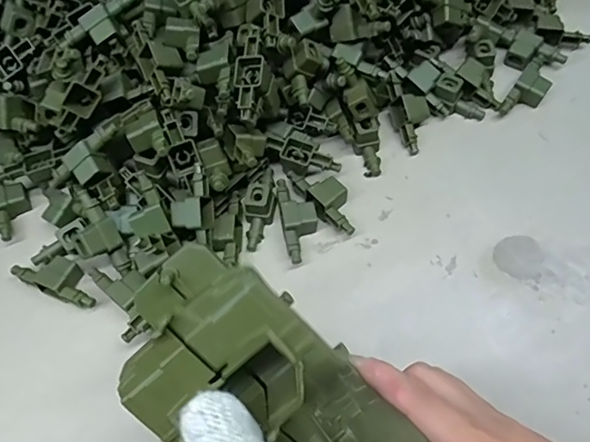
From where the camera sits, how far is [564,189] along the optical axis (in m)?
0.37

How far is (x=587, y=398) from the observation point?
11.95 inches

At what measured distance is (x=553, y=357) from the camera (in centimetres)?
31.6

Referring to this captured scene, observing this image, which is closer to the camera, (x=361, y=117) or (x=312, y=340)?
(x=312, y=340)

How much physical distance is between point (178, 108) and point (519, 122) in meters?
0.27

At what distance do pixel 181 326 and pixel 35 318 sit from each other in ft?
0.67

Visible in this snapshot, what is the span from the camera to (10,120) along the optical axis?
37.8 cm

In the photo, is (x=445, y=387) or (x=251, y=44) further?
(x=251, y=44)

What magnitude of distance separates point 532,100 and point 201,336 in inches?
13.26

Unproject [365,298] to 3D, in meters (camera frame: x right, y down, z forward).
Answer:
(0.049, 0.053, 0.344)

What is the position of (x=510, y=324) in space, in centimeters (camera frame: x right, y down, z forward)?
(14.0, 6.8, 32.7)

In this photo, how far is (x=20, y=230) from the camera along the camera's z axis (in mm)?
385

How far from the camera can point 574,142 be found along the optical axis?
0.39 metres

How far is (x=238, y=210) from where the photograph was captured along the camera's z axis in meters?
0.36

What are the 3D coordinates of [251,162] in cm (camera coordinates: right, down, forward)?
(-2.9, -3.9, 33.5)

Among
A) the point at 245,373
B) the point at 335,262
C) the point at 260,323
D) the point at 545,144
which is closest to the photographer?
the point at 260,323

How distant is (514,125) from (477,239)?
11.0cm

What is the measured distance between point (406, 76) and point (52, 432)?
35.4 centimetres

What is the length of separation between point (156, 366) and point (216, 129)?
0.19 metres

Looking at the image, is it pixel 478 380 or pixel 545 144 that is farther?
pixel 545 144

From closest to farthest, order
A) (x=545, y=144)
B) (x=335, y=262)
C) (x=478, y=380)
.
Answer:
(x=478, y=380), (x=335, y=262), (x=545, y=144)

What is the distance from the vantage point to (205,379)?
20.4 centimetres

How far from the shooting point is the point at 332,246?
1.188ft
